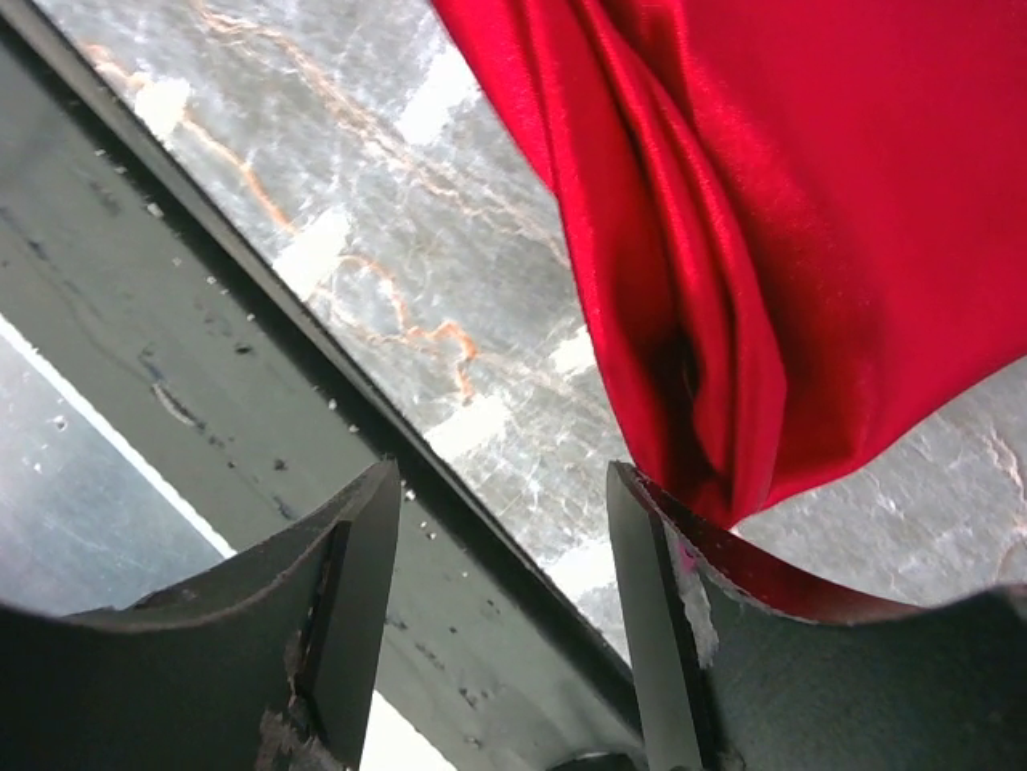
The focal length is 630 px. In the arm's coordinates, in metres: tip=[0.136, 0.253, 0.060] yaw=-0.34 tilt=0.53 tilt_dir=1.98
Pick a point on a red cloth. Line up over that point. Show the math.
Red cloth: at (787, 180)
Going straight down, the gripper lands at: (562, 385)
Error right in the image ≈ 0.050 m
Error up in the image ≈ 0.065 m
Image right, in the arm's axes = (cos(yaw), sin(yaw)) = (cos(-0.34), sin(-0.34)) = (0.943, -0.333)
Image up, in the arm's axes = (-sin(yaw), cos(yaw)) = (0.333, 0.943)
Move = error right · image right + error up · image up = 0.050 · (0.943, -0.333) + 0.065 · (0.333, 0.943) = (0.069, 0.045) m
Goal = tip + move = (0.136, 0.253) + (0.069, 0.045) = (0.205, 0.298) m
Length of the move = √(0.069² + 0.045²) = 0.082 m
Lined up already (within 0.02 m)? 0.082 ≥ 0.02, so no
